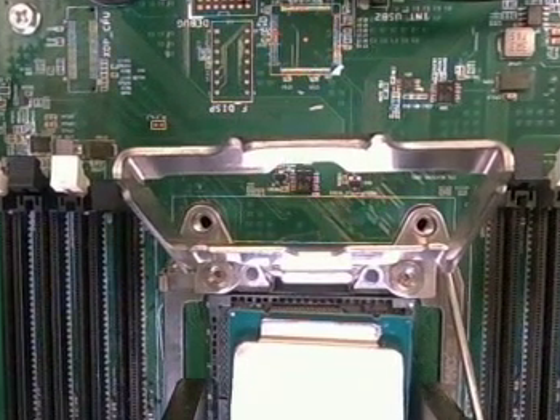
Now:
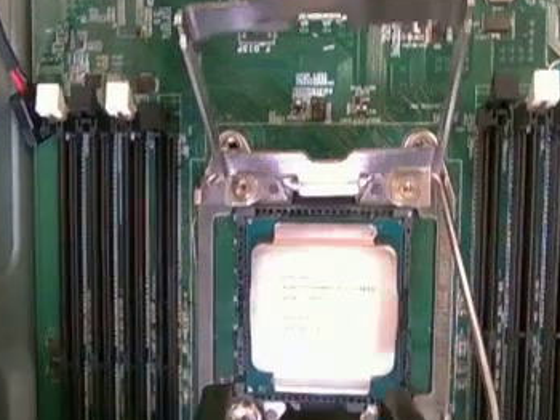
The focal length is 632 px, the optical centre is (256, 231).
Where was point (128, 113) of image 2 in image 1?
[78, 189]
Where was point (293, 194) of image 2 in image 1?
[275, 281]
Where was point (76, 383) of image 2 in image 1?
out of view
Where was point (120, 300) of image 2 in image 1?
[76, 397]
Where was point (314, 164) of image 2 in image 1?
[299, 246]
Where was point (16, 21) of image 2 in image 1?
out of view
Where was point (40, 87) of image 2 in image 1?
out of view
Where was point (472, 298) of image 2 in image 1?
[484, 400]
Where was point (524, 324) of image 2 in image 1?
out of view
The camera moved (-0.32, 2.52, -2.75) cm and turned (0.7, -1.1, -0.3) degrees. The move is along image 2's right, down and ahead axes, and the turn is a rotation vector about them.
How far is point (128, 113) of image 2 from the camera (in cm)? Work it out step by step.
Match in image 1: (78, 189)
Lens distortion: small
Corrected for the turn = (78, 189) rotated by (-0.7, 1.1, 0.3) degrees = (91, 196)
Shift in y = 196 − 113 = 83 px
Pixels from centre = 196 − 231 = -35 px
Depth = (focal length × move down − pixels from centre × move ahead) ÷ shift = (632 × 2.52 − (-35) × (-2.75)) ÷ 83 = (1592.64 − 96.25) ÷ 83 = 1496.39 ÷ 83 = 18.0 cm
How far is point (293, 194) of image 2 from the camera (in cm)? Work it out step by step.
Match in image 1: (275, 281)
Lens distortion: small
Corrected for the turn = (275, 281) rotated by (-0.7, 1.1, 0.3) degrees = (287, 289)
Shift in y = 289 − 194 = 95 px
Pixels from centre = 289 − 231 = 58 px
Depth = (focal length × move down − pixels from centre × move ahead) ÷ shift = (632 × 2.52 − 58 × (-2.75)) ÷ 95 = (1592.64 − (-159.5)) ÷ 95 = 1752.14 ÷ 95 = 18.4 cm
